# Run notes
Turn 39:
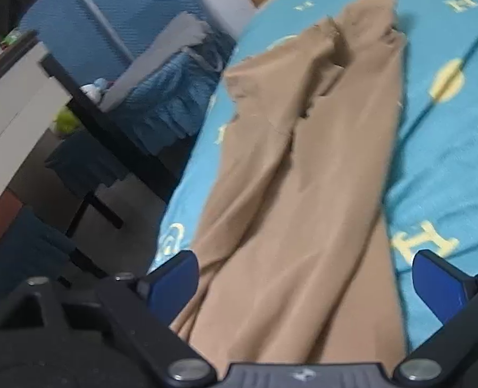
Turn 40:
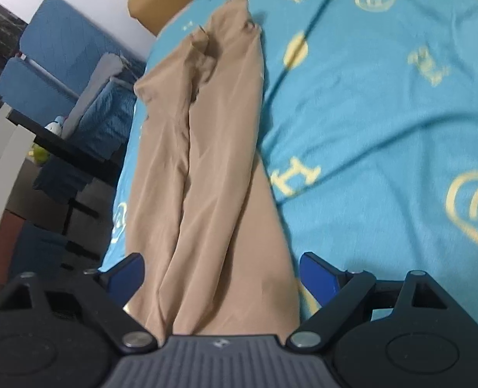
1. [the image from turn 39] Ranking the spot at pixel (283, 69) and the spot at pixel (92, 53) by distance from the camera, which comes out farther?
The spot at pixel (92, 53).
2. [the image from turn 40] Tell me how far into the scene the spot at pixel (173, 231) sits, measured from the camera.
Approximately 32 centimeters.
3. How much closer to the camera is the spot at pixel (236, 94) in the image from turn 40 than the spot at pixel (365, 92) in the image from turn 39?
7 centimeters.
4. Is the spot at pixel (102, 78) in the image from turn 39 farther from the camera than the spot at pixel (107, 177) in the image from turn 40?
Yes.
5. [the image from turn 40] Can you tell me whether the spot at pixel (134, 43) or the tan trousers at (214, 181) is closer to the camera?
The tan trousers at (214, 181).
